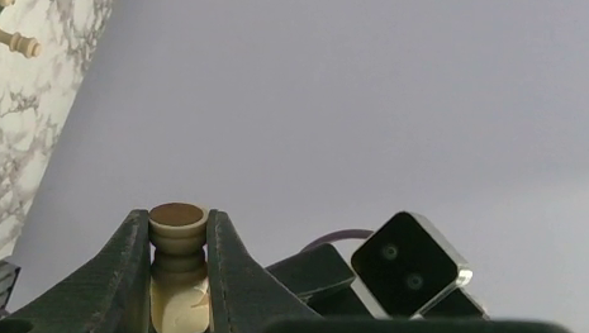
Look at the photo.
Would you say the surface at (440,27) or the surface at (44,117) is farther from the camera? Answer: The surface at (440,27)
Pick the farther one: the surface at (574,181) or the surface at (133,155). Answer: The surface at (574,181)
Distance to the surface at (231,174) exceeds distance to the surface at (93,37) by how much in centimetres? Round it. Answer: 11 cm
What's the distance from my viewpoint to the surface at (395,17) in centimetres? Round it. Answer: 85 cm
